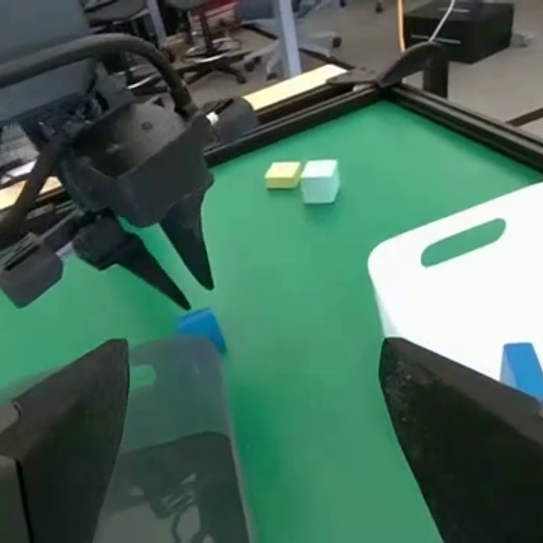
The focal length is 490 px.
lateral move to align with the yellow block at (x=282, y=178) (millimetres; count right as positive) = 67
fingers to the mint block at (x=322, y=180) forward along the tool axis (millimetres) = 355
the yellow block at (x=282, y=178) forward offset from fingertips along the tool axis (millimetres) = 399
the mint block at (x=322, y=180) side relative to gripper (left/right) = right
